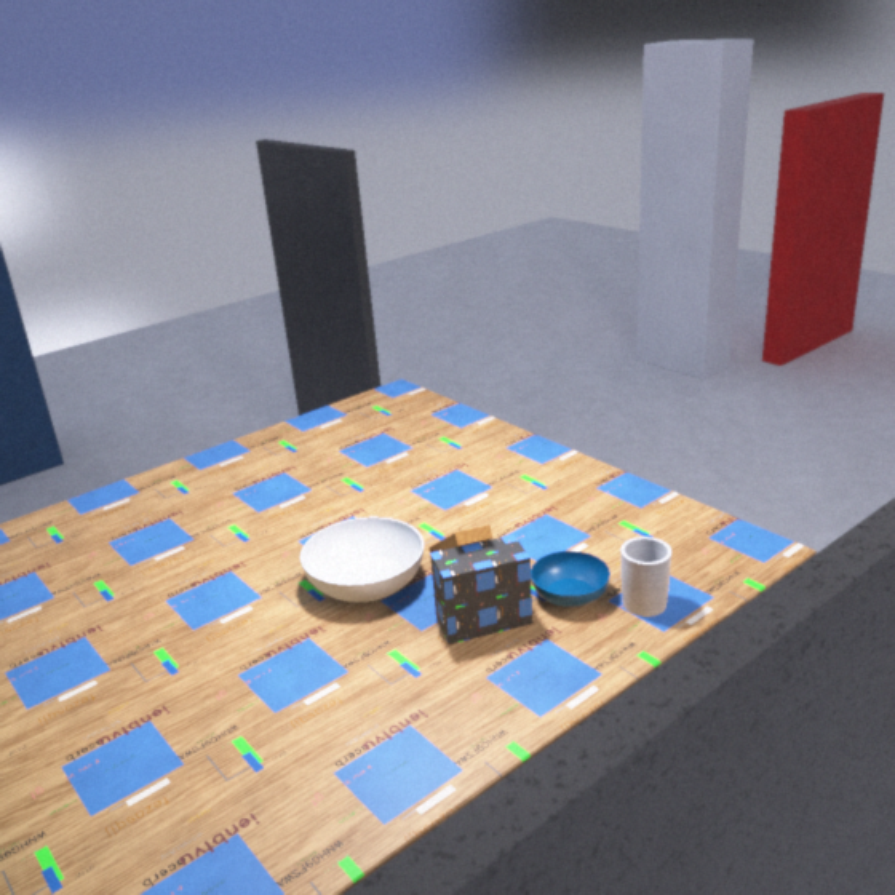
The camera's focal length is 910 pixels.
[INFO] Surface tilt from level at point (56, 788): 0°
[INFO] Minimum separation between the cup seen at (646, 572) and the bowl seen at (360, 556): 25.4 centimetres
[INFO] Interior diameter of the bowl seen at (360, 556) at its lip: 15.8 centimetres
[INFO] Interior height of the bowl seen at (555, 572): 3.0 centimetres
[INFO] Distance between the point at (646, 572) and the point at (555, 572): 14.7 centimetres
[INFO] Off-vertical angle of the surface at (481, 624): 0°
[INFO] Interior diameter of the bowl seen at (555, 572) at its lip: 9.7 centimetres
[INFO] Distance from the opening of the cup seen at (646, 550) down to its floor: 7.3 centimetres
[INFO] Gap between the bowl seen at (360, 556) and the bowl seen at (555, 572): 14.2 centimetres
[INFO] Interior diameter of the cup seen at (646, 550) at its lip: 5.2 centimetres
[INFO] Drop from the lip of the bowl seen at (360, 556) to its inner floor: 4.6 centimetres
